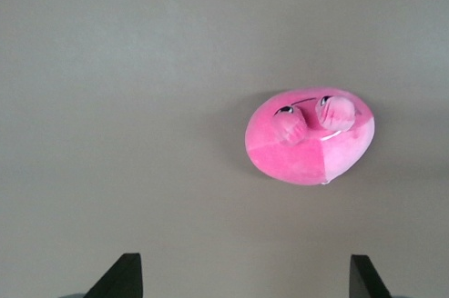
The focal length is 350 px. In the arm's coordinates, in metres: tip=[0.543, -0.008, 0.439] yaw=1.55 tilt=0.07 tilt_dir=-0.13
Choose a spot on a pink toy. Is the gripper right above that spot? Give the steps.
Pink toy: at (306, 134)
Spot straight below the gripper: (262, 149)
Error right in the picture ≈ 0.057 m
Error up in the picture ≈ 0.025 m
Picture right, in the arm's axes = (cos(yaw), sin(yaw)) = (cos(1.55), sin(1.55)) = (0.021, 1.000)
Picture up, in the arm's axes = (-sin(yaw), cos(yaw)) = (-1.000, 0.021)
Move = error right * picture right + error up * picture up = 0.057 * (0.021, 1.000) + 0.025 * (-1.000, 0.021) = (-0.024, 0.058) m
New position = tip + move = (0.543, -0.008) + (-0.024, 0.058) = (0.519, 0.050) m
Distance to move = sqrt((-0.024)^2 + 0.058^2) = 0.063 m
Lined up (within 0.02 m)? 0.063 >= 0.02, so no
